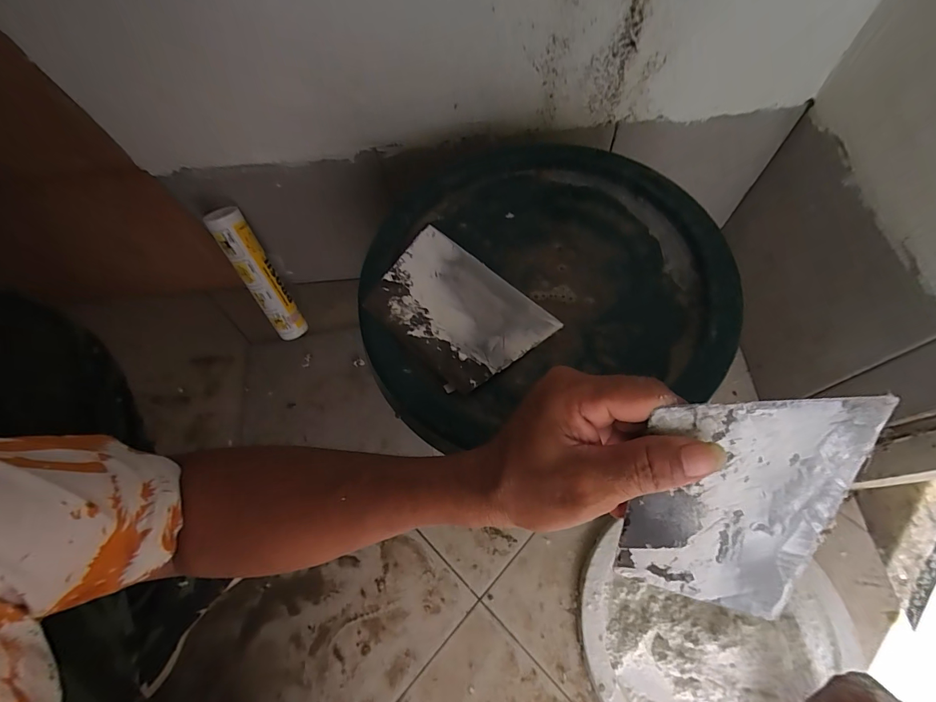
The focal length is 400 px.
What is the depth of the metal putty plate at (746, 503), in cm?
20.2
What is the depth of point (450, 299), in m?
0.319
